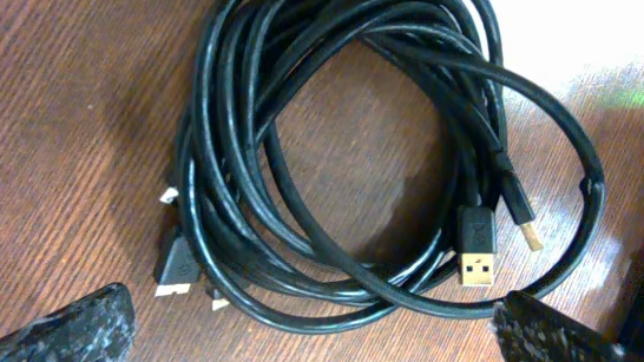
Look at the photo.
<question>How far away from the viewer does the point at 369,198 sit?</question>
<answer>15.8 centimeters.</answer>
<question>Tell me: the point at 379,203 or the point at 26,206, which is nearer the camera?</question>
<answer>The point at 26,206.</answer>
<question>depth from camera for the point at 524,67</question>
<answer>17.3 centimeters.</answer>
<question>For this image, determine the depth of the point at 223,105.</question>
<answer>11.2 centimeters.</answer>
<question>How far is the point at 57,248 from me, looking through this camera?</question>
<answer>12.8 centimeters.</answer>
